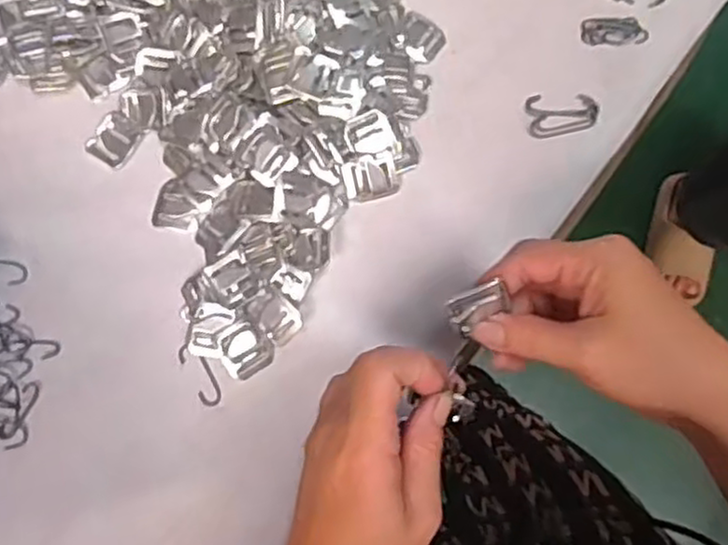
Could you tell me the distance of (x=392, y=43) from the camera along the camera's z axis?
1.650 feet

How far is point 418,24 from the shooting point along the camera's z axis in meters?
0.512

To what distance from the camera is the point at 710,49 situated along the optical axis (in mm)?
1434

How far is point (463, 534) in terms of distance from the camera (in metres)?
0.539

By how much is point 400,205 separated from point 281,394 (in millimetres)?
146

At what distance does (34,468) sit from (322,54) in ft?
1.050

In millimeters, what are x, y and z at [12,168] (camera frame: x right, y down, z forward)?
(-242, -72, 489)

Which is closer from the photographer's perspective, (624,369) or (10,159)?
(624,369)

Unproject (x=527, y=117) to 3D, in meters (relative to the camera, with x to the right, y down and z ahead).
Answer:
(0.112, -0.106, 0.498)

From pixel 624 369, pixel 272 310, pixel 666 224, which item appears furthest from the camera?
pixel 666 224

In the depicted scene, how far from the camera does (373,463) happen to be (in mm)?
306

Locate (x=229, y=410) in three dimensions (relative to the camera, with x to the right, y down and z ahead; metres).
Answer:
(-0.084, 0.086, 0.450)

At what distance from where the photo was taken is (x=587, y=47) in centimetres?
51.4

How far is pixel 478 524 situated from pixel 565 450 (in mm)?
159

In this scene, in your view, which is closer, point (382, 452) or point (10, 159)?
point (382, 452)

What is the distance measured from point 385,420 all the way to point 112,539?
0.221 meters

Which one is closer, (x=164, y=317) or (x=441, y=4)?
(x=164, y=317)

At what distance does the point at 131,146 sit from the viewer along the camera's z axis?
48.7 cm

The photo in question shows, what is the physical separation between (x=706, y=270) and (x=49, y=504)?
3.739ft

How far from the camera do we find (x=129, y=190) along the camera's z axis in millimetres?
481

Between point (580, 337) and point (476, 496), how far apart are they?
0.339 m

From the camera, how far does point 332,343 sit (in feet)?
1.523

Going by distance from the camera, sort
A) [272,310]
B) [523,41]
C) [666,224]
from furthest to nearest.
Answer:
[666,224], [523,41], [272,310]
